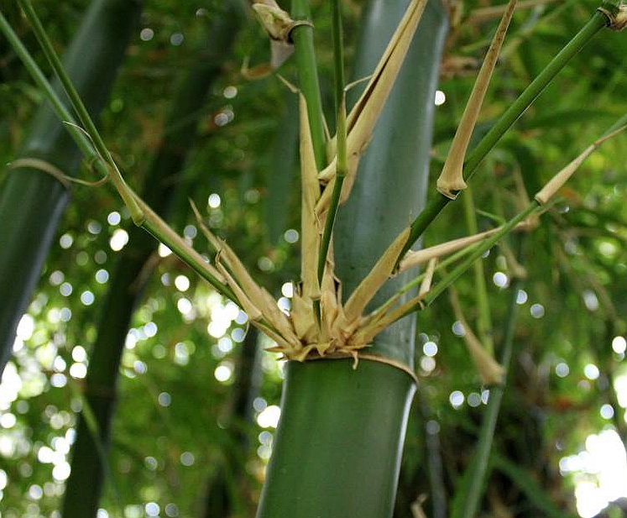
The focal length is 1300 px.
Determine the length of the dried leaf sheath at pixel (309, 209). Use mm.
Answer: I make the dried leaf sheath at pixel (309, 209) about 120 mm.
